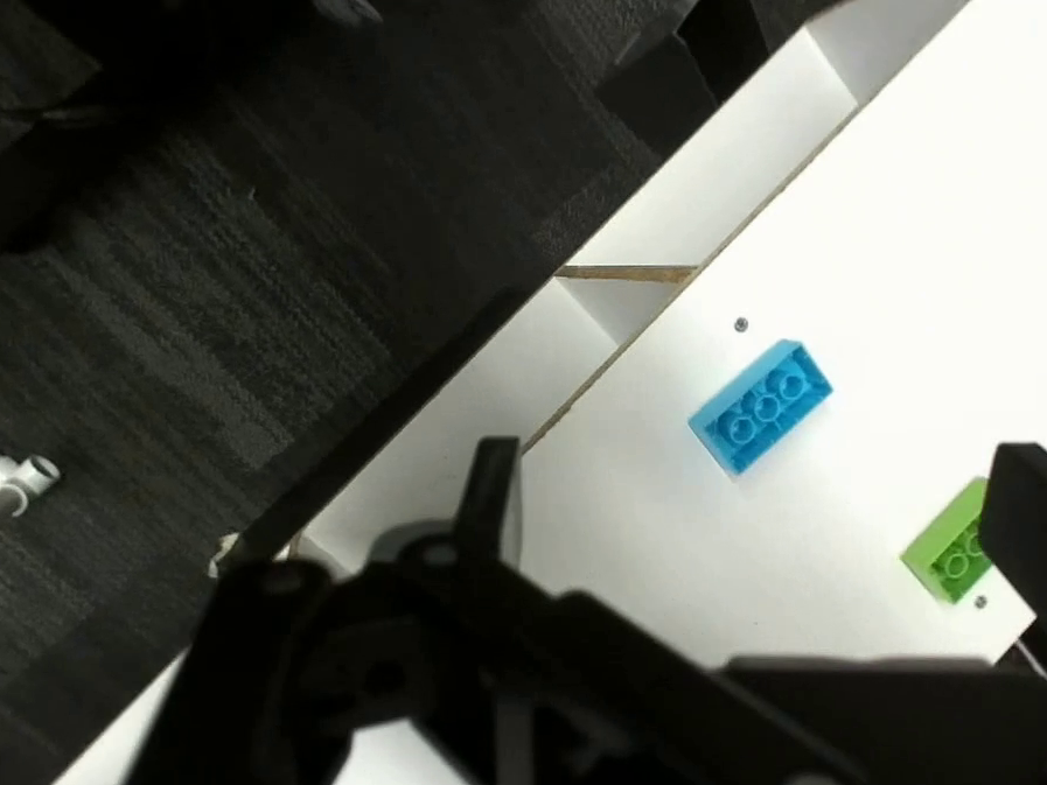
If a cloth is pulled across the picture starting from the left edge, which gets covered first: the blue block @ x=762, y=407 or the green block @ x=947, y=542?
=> The blue block
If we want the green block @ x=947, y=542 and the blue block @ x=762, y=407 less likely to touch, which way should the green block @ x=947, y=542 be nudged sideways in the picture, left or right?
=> Right
